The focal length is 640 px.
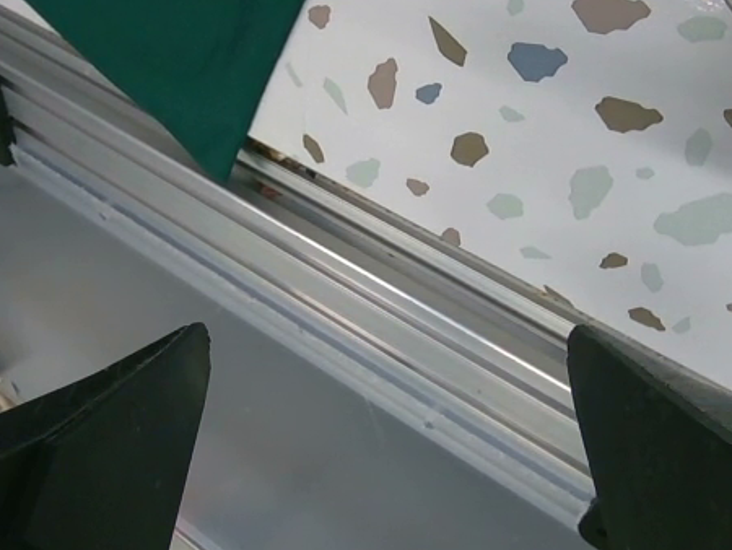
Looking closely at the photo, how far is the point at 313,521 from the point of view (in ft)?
1.64

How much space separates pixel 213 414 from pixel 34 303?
0.749 feet

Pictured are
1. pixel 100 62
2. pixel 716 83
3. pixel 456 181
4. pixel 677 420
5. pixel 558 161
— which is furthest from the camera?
pixel 100 62

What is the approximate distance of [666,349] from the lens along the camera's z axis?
226 millimetres

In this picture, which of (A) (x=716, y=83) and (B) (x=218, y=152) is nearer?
(A) (x=716, y=83)

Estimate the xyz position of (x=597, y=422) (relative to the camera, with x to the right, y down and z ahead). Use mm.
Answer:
(47, 30, 127)

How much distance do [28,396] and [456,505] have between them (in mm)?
656

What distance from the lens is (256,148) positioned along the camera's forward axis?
30.5 centimetres

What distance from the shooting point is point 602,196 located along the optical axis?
0.21 meters

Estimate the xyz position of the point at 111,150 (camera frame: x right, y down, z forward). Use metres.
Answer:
(-0.145, -0.071, 0.368)

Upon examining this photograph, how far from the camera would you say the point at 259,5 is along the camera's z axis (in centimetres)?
24.2

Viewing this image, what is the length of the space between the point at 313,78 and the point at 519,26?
0.09 m

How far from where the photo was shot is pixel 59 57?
355 millimetres

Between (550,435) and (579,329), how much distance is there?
6.33 inches

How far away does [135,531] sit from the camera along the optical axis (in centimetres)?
11.0

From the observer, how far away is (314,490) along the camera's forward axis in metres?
0.47

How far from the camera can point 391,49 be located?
22.2cm

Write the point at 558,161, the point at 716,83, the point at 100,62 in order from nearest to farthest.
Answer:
the point at 716,83 → the point at 558,161 → the point at 100,62

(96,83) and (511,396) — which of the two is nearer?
(511,396)

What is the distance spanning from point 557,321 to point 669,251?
0.06 metres

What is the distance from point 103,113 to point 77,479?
0.31 meters

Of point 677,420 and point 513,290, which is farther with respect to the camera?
point 513,290

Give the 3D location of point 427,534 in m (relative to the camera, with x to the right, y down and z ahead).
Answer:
(0.039, 0.164, 0.405)
